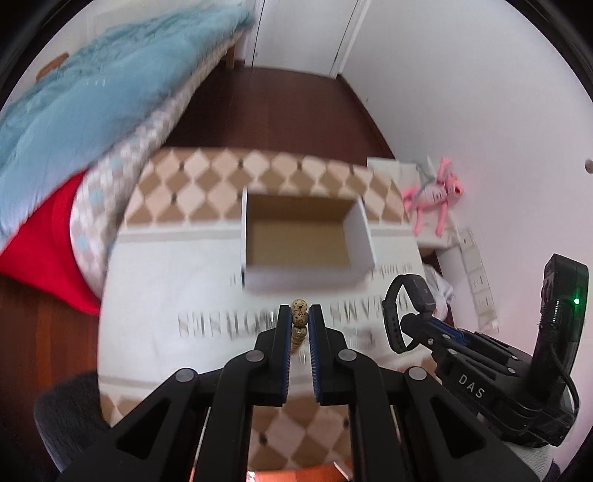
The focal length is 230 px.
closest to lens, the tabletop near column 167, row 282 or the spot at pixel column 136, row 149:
The tabletop near column 167, row 282
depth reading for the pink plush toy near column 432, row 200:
32.0 inches
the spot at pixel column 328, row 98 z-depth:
62.1 inches
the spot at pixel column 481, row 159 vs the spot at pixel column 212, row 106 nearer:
The spot at pixel column 481, row 159
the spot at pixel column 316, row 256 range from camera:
14.4 inches
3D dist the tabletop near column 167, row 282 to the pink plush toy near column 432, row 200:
37.3 inches
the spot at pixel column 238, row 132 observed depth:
44.5 inches
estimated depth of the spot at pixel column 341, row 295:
13.7 inches
